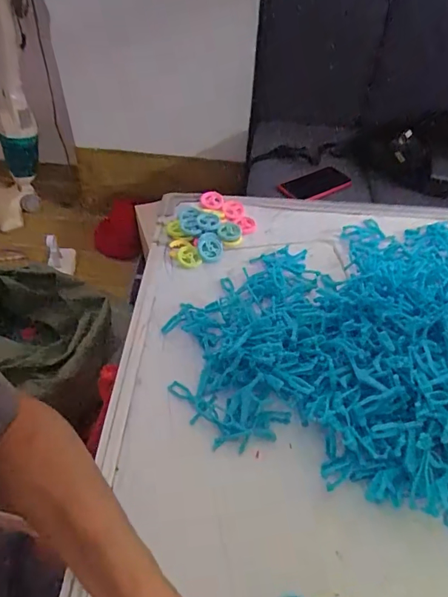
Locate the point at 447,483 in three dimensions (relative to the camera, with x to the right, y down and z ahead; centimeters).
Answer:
(16.5, 13.7, 32.8)

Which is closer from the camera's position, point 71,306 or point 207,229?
point 207,229

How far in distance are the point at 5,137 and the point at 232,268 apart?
1.164 meters

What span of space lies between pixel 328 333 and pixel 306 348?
1.19 inches

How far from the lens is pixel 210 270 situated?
0.501 metres

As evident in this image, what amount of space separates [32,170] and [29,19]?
515 millimetres

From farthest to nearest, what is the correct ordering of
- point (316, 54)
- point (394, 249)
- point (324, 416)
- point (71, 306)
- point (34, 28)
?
point (34, 28) → point (71, 306) → point (316, 54) → point (394, 249) → point (324, 416)

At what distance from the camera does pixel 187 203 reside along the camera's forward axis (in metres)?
0.574

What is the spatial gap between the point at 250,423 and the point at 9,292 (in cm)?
72.3

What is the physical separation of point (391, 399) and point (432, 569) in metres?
0.121

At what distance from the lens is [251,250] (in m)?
0.529

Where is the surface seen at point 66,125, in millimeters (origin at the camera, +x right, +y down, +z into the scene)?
(-448, -493, 1265)

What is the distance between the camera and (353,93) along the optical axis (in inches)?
33.61

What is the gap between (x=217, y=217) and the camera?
53.8 centimetres

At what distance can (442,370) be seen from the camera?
14.08 inches

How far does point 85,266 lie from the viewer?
1331 millimetres

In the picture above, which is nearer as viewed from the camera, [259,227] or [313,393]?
[313,393]

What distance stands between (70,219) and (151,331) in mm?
1115

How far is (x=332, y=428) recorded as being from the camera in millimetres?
349

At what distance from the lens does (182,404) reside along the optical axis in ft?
1.270

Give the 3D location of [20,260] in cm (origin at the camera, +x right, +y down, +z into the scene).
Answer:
(-60.6, -11.3, 132.2)

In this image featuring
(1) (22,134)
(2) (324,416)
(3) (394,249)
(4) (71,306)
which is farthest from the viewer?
(1) (22,134)

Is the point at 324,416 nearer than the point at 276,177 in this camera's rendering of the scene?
Yes
